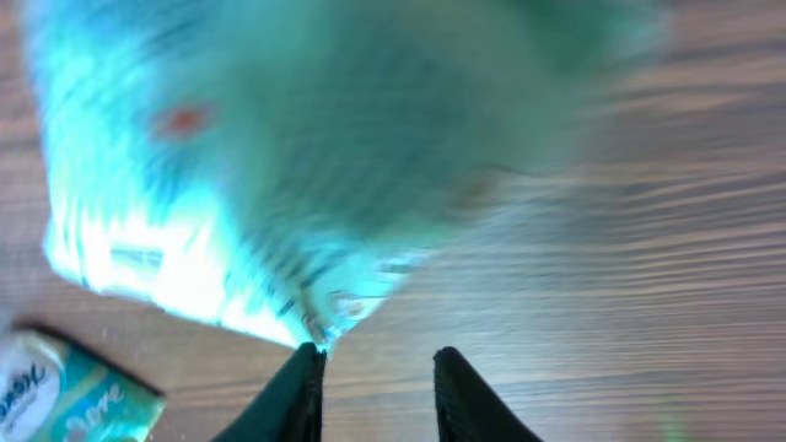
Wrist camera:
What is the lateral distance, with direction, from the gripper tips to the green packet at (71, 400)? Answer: Something like 129 millimetres left.
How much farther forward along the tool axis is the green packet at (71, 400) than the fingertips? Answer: About 42 millimetres, forward only.
